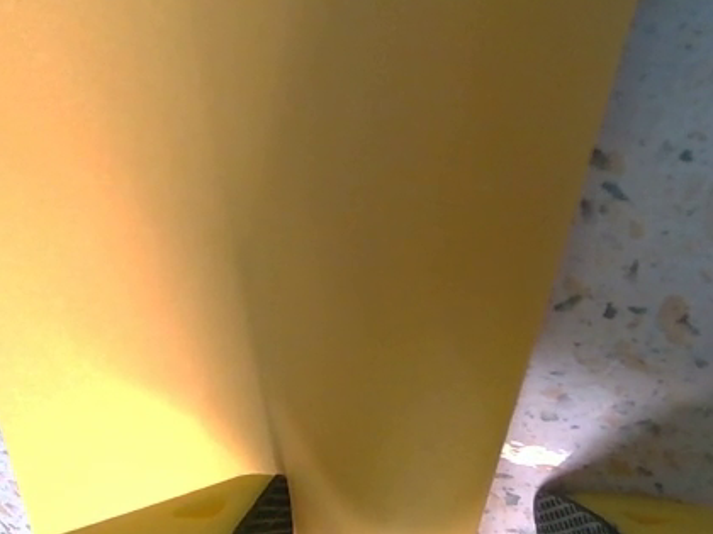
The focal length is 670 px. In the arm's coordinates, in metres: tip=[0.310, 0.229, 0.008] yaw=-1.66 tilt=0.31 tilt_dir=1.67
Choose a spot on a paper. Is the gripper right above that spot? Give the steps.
Paper: at (265, 151)
Where the gripper would land: (429, 505)
Gap right in the picture ≈ -0.019 m
Gap up in the picture ≈ 0.051 m
Picture right, in the arm's axes = (cos(yaw), sin(yaw)) = (cos(-1.66), sin(-1.66)) = (-0.089, -0.996)
Picture up, in the arm's axes = (-sin(yaw), cos(yaw)) = (0.996, -0.089)
Move = gap right * picture right + gap up * picture up = -0.019 * (-0.089, -0.996) + 0.051 * (0.996, -0.089) = (0.052, 0.014) m
New position = tip + move = (0.310, 0.229) + (0.052, 0.014) = (0.362, 0.243) m
Distance to move = sqrt(0.052^2 + 0.014^2) = 0.054 m
Lined up (within 0.02 m)? 0.054 >= 0.02, so no
